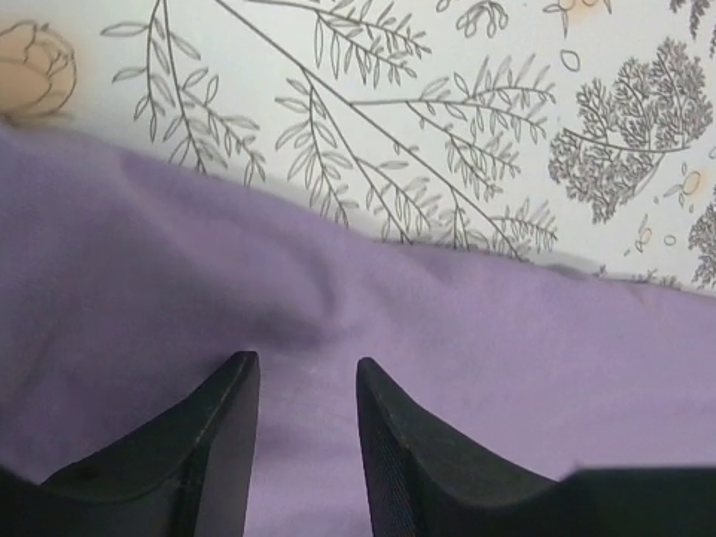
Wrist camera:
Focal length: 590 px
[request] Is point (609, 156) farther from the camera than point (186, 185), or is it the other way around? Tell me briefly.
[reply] Measured from the camera, the farther of point (609, 156) and point (186, 185) is point (609, 156).
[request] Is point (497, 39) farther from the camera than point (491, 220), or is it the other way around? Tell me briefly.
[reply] Measured from the camera, the farther of point (497, 39) and point (491, 220) is point (491, 220).
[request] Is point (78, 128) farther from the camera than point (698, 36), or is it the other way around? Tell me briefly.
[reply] Measured from the camera, the farther of point (78, 128) and point (698, 36) is point (698, 36).
